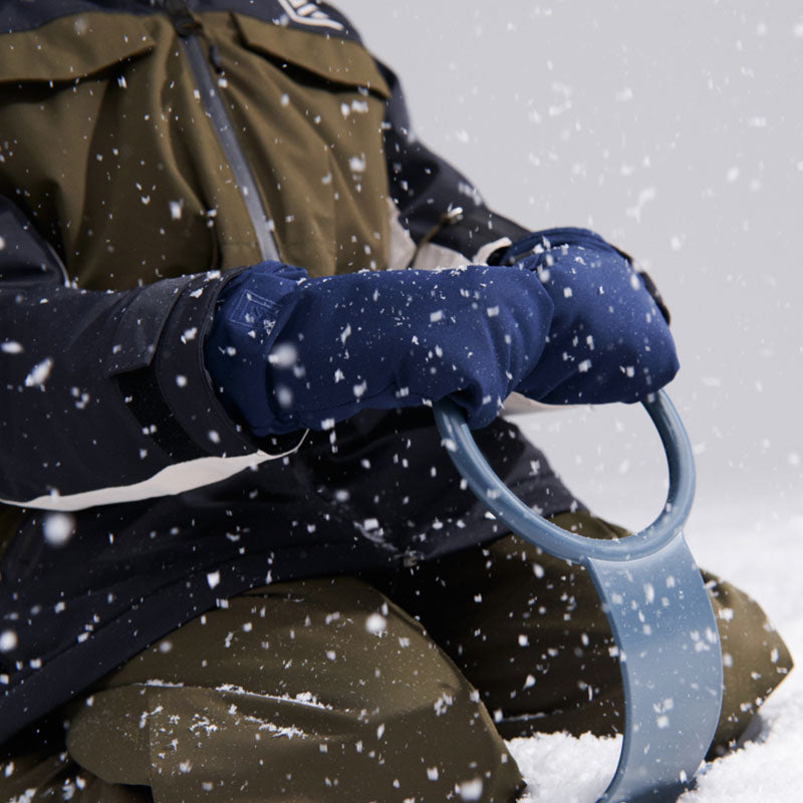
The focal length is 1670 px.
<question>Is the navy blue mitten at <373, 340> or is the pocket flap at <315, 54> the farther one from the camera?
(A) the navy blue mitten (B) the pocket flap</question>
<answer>B</answer>
